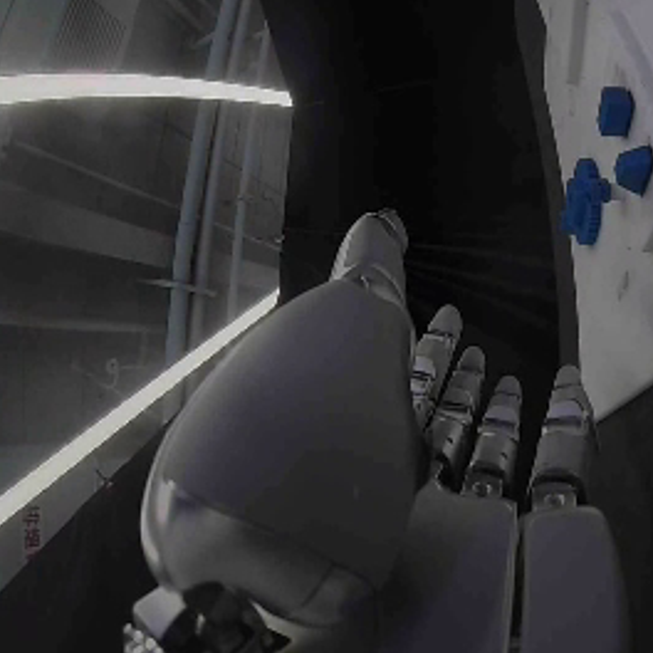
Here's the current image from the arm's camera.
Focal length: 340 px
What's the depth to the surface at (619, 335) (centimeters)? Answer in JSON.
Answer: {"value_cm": 17.0}
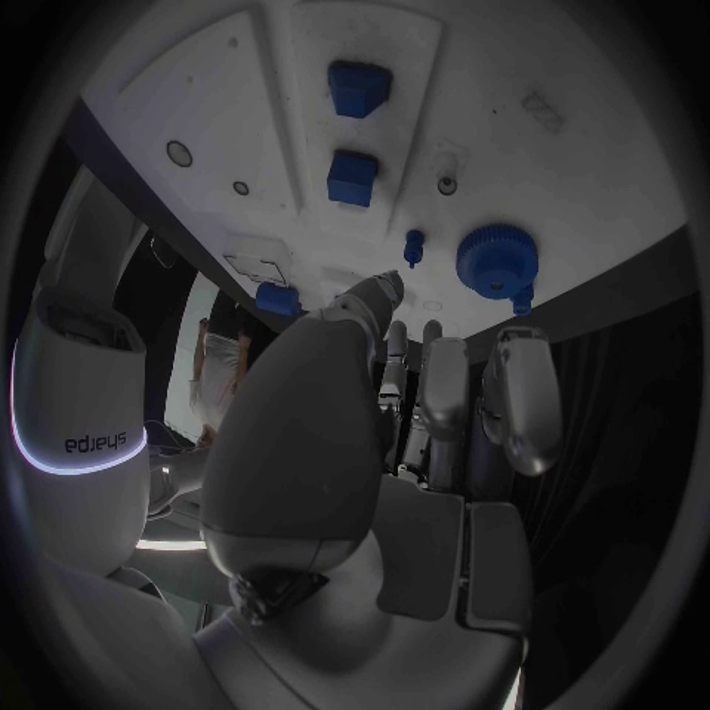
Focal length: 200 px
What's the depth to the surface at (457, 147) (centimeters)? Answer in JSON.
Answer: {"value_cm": 6.6}
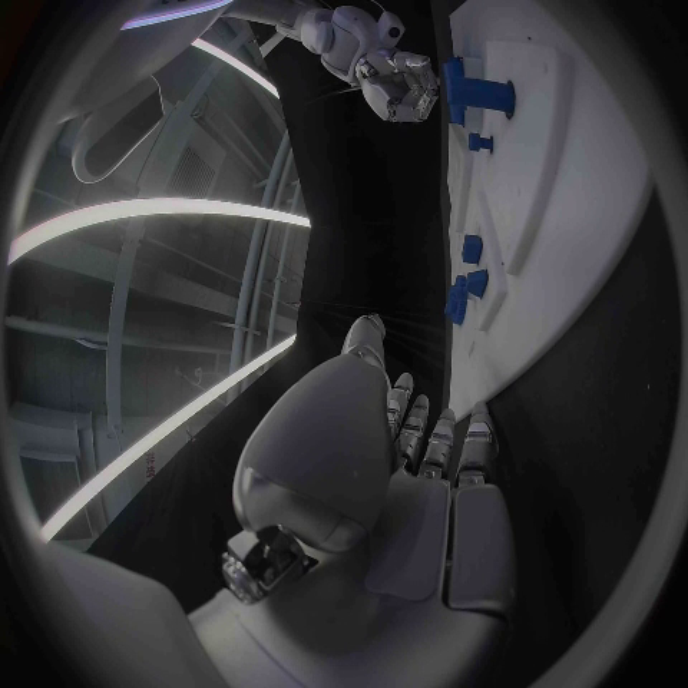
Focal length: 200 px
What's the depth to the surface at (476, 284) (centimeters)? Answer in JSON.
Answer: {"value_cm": 14.3}
